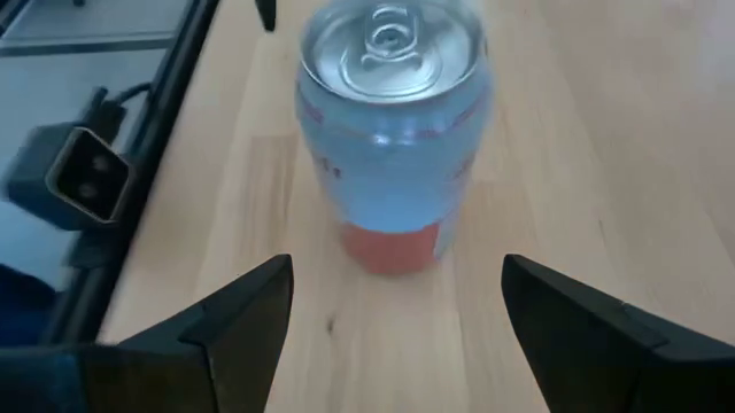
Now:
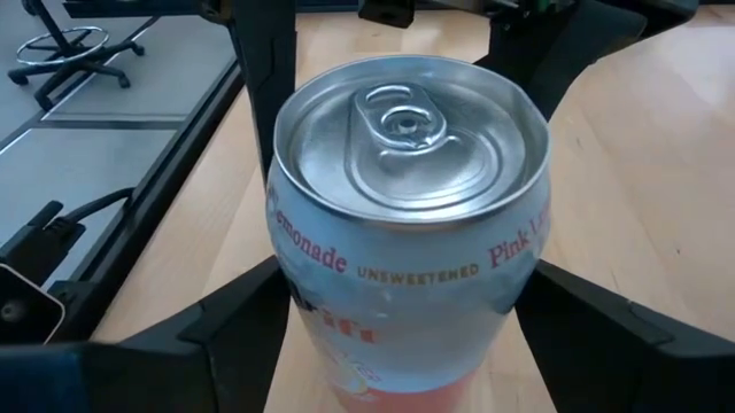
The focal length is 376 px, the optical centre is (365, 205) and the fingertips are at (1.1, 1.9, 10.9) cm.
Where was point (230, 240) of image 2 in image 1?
[242, 120]
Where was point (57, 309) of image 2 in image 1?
[126, 166]
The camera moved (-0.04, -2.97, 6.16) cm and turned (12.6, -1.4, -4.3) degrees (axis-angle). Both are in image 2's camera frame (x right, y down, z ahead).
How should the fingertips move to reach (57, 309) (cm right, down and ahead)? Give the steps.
In image 1: (126, 166)
Lens distortion: small
Without the rotation = (126, 166) rotated by (-12.6, 1.4, 4.3) degrees = (140, 232)
Disparity in x = 140 - 57 = 83 px
Pixels from centre = 140 - 365 = -225 px
Depth = (focal length * move right - pixels from centre * move ahead) / disparity = (376 * (-0.04) - (-225) * 6.16) / 83 = (-15.04 - (-1386)) / 83 = 1370.96 / 83 = 16.5 cm
Right of the camera ~ -13.7 cm
Down from the camera ~ 4.6 cm
From the fingertips = (right, down, depth) - fingertips = (-13.7, 4.6, 16.5) - (1.1, 1.9, 10.9) = (-14.8, 2.7, 5.6) cm
If I closed now, would that point be between the fingertips? no
